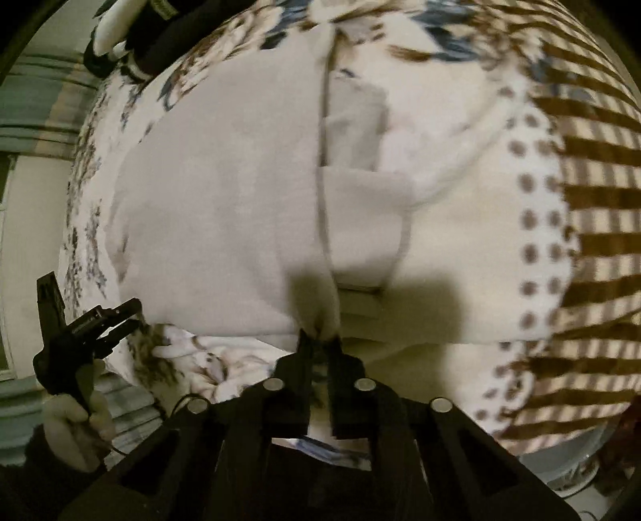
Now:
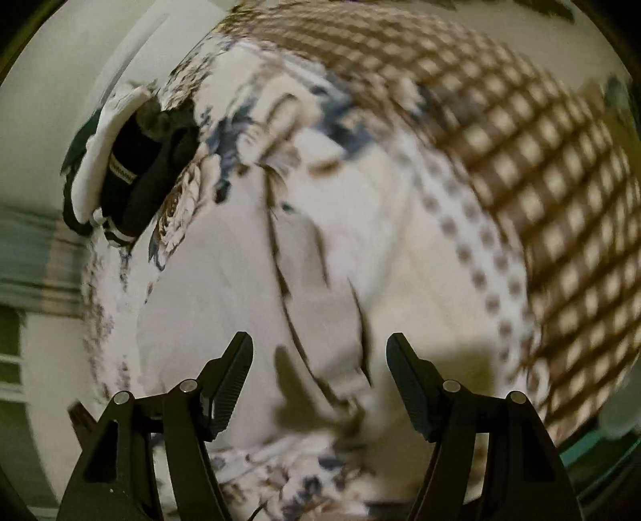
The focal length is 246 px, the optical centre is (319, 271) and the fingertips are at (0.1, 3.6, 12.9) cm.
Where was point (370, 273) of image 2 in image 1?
[425, 180]
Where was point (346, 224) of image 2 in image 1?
[415, 117]
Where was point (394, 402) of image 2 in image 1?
[409, 329]
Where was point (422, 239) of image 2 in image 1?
[495, 178]
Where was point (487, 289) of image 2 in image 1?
[532, 270]
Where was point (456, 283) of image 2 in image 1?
[507, 243]
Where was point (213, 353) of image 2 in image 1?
[198, 211]
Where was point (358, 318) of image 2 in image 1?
[401, 225]
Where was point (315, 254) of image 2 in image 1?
[372, 128]
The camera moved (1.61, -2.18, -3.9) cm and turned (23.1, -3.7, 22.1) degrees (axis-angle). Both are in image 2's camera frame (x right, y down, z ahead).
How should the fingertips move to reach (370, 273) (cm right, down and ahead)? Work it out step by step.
Same point in image 1: (425, 180)
Lens distortion: noticeable, but triangulation still works here
Without the rotation = (425, 180) rotated by (-23.1, 3.7, -22.1) degrees = (412, 246)
Disparity in x = 412 - 370 = 42 px
Pixels from centre = 412 - 319 = 93 px
Depth = (focal length × move right - pixels from centre × move ahead) / disparity = (246 × 1.61 - 93 × (-3.9)) / 42 = (396.06 - (-362.7)) / 42 = 758.76 / 42 = 18.1 cm
Right of the camera ≈ 3.9 cm
Down from the camera ≈ 0.1 cm
Offset = (right, down, depth) - fingertips = (3.9, 0.1, 18.1) - (0.1, 3.6, 12.9) = (3.8, -3.5, 5.2) cm
Between the fingers? no
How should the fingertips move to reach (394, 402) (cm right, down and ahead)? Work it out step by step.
Same point in image 1: (409, 329)
Lens distortion: too large to triangulate
Estimated depth ≈ 16.0 cm
Right of the camera ≈ 5.7 cm
Down from the camera ≈ 9.9 cm
Offset = (right, down, depth) - fingertips = (5.7, 9.9, 16.0) - (0.1, 3.6, 12.9) = (5.6, 6.3, 3.1) cm
Between the fingers? no
